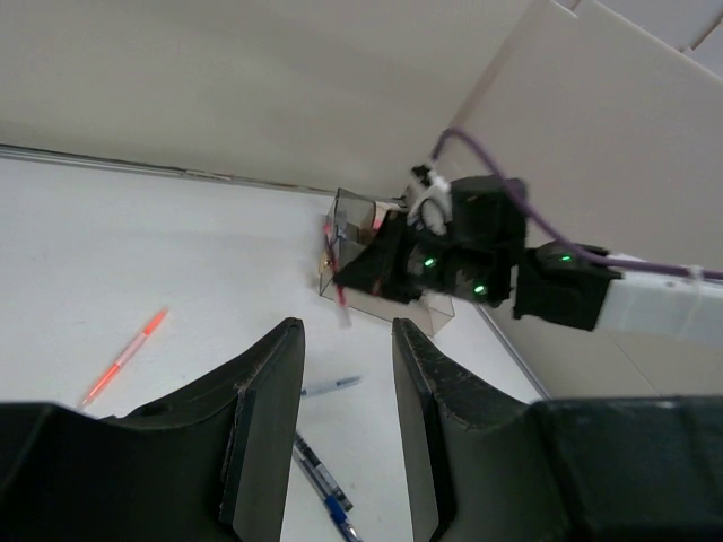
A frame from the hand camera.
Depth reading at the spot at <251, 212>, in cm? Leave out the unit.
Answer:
75.9
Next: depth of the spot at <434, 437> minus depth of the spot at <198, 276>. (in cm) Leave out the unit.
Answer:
-53.8
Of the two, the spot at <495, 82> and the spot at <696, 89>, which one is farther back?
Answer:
spot at <495, 82>
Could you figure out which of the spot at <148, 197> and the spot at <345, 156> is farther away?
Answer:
spot at <345, 156>
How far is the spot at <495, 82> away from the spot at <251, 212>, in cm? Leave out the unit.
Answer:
58.9
